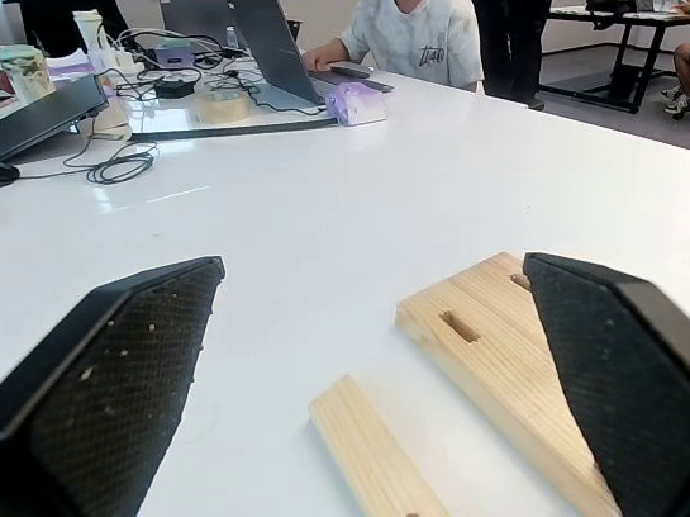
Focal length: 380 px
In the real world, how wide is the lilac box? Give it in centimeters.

8.4

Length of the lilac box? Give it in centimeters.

11.9

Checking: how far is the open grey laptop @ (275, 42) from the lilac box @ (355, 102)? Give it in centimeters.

29.0

